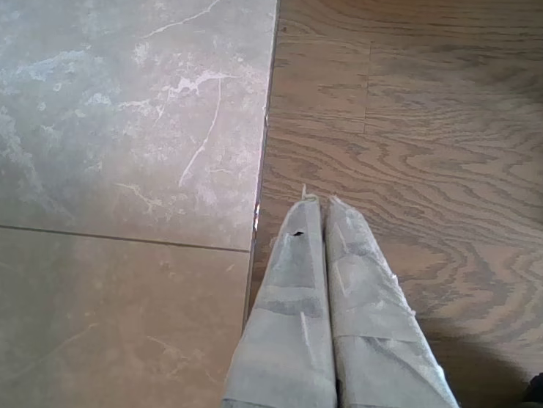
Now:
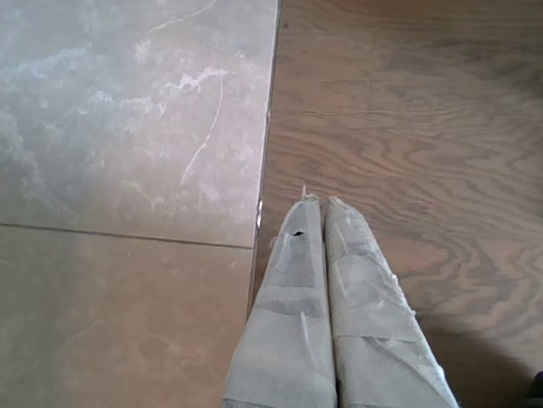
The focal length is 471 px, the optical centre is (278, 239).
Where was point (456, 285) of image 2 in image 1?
[453, 289]
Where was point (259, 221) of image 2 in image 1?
[257, 225]
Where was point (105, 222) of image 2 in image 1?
[103, 225]
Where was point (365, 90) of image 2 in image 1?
[362, 95]
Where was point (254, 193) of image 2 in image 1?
[252, 196]
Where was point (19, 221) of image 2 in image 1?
[16, 223]
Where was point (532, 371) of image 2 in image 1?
[528, 375]
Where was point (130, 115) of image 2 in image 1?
[128, 118]
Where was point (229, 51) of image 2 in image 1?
[228, 55]
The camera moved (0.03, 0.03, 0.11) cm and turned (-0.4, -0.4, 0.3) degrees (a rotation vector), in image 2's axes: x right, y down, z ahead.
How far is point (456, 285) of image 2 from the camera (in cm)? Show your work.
Match in image 1: (453, 289)
Lens distortion: small
Without the rotation = (453, 289) rotated by (0.4, 0.4, -0.3) degrees = (457, 285)
Disparity in x = 457 - 456 = 1 px, too small to triangulate
Depth ≈ 59.4 cm
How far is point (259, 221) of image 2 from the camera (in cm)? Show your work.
Match in image 1: (257, 225)
Lens distortion: small
Without the rotation = (257, 225) rotated by (0.4, 0.4, -0.3) degrees = (260, 222)
Disparity in x = 260 - 259 = 1 px, too small to triangulate
Depth ≈ 60.0 cm
